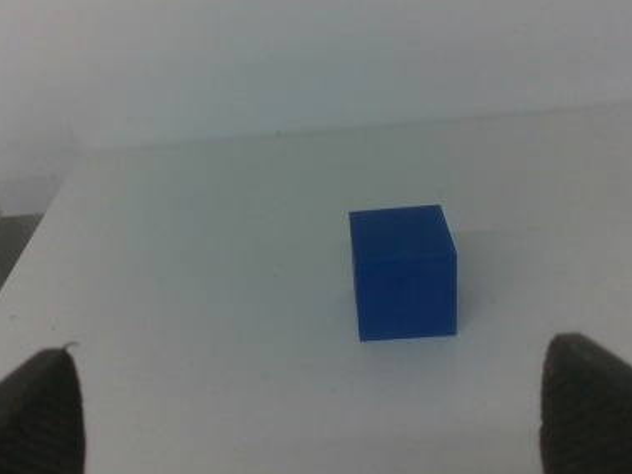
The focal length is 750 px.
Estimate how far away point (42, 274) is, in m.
0.494
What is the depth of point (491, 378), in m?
0.368
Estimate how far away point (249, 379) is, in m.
0.387
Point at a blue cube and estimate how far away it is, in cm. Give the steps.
Pixel: (402, 271)
Opposite edges: (400, 207), (410, 337)
Size in the image = sqrt((410 - 400)^2 + (337 - 207)^2) = 130 px
True size: about 6.8 cm
Distance from the camera = focal length * true size / size in the image = 750 * 6.8 / 130 = 39.2 cm
